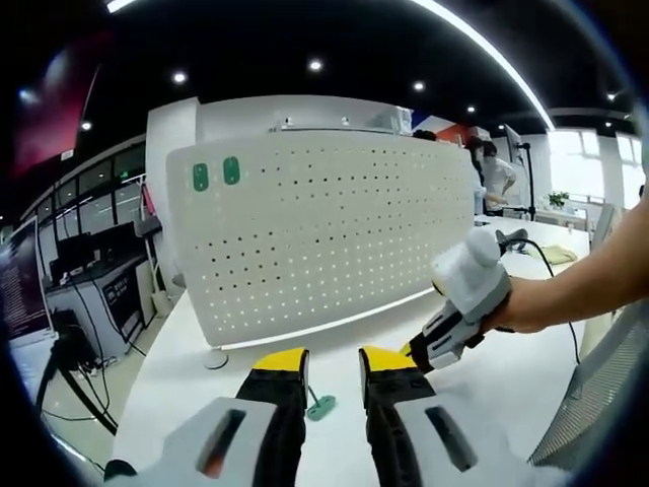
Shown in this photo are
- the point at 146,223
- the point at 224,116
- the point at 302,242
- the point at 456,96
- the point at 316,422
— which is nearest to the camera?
the point at 316,422

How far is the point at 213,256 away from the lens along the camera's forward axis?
1.030 feet

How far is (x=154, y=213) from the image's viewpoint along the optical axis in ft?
5.950

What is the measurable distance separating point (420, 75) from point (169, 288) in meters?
4.624

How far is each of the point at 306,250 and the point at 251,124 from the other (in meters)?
2.727

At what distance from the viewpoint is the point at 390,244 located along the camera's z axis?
42.6 centimetres

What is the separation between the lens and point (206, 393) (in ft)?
0.770

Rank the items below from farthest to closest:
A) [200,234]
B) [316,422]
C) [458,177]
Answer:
[458,177], [200,234], [316,422]

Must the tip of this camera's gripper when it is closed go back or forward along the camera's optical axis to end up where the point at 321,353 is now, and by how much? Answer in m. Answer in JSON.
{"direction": "forward", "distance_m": 0.213}

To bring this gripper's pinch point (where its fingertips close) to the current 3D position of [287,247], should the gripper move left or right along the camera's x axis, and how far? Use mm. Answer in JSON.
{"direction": "left", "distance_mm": 69}

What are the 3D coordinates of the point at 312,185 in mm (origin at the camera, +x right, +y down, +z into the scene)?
(-29, -106, 349)

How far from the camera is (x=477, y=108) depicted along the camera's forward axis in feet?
9.550

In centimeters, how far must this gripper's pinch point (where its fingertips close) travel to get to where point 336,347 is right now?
25.6

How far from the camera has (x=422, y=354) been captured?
20.9 cm

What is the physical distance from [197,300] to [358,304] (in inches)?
12.31

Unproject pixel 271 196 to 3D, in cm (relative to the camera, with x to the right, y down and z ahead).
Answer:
(-9.5, -8.4, 32.9)

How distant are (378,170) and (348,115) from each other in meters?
3.014

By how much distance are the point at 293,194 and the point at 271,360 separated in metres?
0.288

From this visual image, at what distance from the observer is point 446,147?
43.9 cm

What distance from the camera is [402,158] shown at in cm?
39.8

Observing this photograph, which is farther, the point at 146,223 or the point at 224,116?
the point at 224,116

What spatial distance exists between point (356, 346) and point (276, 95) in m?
3.132

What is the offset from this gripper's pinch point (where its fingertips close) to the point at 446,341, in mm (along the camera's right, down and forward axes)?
(125, 47, 62)

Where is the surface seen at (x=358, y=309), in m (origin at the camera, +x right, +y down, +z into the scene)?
(0.059, 0.128, 0.431)

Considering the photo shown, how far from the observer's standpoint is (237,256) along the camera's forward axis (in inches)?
12.92

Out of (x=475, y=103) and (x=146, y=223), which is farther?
(x=475, y=103)

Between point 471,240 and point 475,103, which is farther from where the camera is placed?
point 475,103
